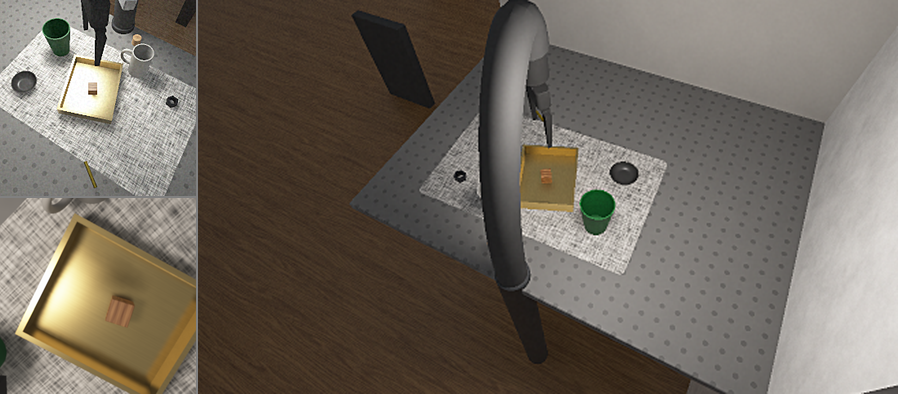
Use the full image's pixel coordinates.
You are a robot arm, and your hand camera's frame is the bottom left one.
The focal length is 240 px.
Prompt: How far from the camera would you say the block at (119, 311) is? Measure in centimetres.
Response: I'd estimate 30.1 cm.

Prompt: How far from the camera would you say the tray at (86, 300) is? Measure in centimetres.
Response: I'd estimate 33.3 cm.

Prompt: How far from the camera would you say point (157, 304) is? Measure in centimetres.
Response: I'd estimate 32.6 cm.

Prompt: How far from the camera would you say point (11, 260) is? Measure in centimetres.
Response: I'd estimate 33.6 cm.

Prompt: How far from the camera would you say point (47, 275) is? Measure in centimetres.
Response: I'd estimate 29.8 cm.

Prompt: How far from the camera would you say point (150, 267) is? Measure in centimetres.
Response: I'd estimate 32.0 cm.

